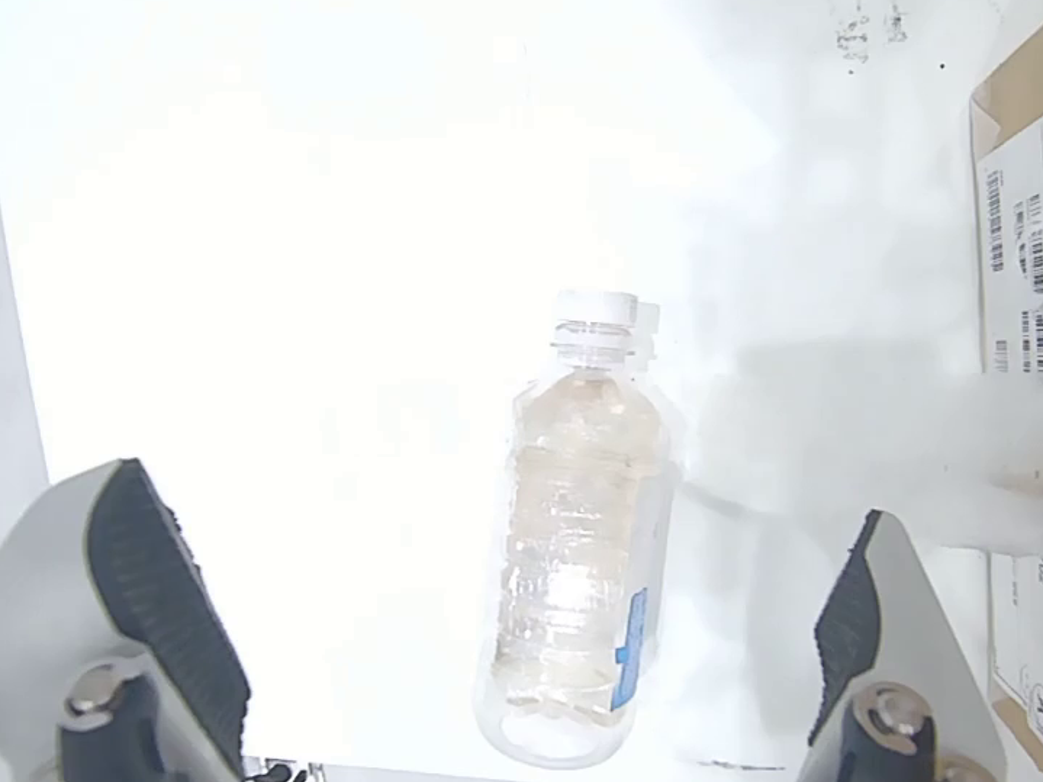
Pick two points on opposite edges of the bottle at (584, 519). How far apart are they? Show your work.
Physical size ≈ 18.3 cm
Opposite edges: (552, 767), (614, 293)
Size in pixels = √((614 - 552)² + (767 - 293)²) = 478 px
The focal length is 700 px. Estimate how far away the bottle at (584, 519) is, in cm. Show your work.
Distance from the camera = focal length × physical size / size in pixels = 700 × 18.3 / 478 = 26.8 cm
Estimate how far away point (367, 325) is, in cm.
31.4
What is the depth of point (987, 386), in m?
0.250
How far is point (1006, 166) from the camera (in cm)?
21.2
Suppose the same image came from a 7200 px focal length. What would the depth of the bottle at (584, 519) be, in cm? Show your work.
Distance from the camera = focal length × physical size / size in pixels = 7200 × 18.3 / 478 = 275.6 cm
